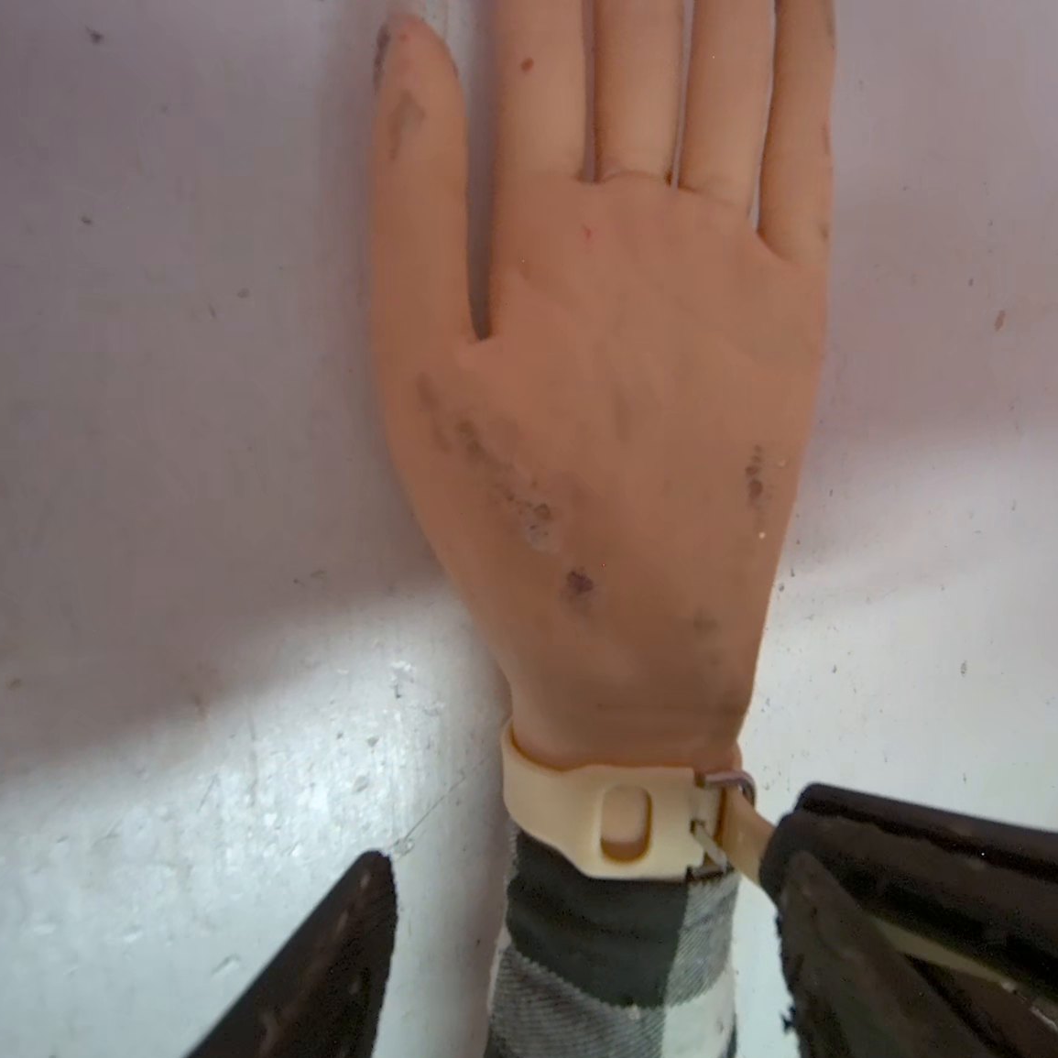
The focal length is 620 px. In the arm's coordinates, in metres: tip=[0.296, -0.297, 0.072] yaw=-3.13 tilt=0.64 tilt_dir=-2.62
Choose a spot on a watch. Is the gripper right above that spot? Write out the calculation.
Watch: pixel (611, 824)
Where the gripper would land: (442, 739)
Error right in the image ≈ 0.021 m
Error up in the image ≈ -0.007 m
Image right, in the arm's axes = (cos(yaw), sin(yaw)) = (cos(-3.13), sin(-3.13)) = (-1.000, -0.012)
Image up, in the arm's axes = (-sin(yaw), cos(yaw)) = (0.012, -1.000)
Move = error right × image right + error up × image up = 0.021 × (-1.000, -0.012) + (-0.007) × (0.012, -1.000) = (-0.021, 0.007) m
Goal = tip + move = (0.296, -0.297) + (-0.021, 0.007) = (0.275, -0.290) m
Distance to move = √((-0.021)² + 0.007²) = 0.022 m
Lined up (within 0.02 m)? 0.022 ≥ 0.02, so no
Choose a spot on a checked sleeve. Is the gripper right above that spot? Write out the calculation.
Checked sleeve: pixel (601, 961)
Where the gripper would land: (442, 739)
Error right in the image ≈ 0.017 m
Error up in the image ≈ -0.033 m
Image right, in the arm's axes = (cos(yaw), sin(yaw)) = (cos(-3.13), sin(-3.13)) = (-1.000, -0.012)
Image up, in the arm's axes = (-sin(yaw), cos(yaw)) = (0.012, -1.000)
Move = error right × image right + error up × image up = 0.017 × (-1.000, -0.012) + (-0.033) × (0.012, -1.000) = (-0.017, 0.033) m
Goal = tip + move = (0.296, -0.297) + (-0.017, 0.033) = (0.279, -0.264) m
Distance to move = √((-0.017)² + 0.033²) = 0.037 m
Lined up (within 0.02 m)? 0.037 ≥ 0.02, so no
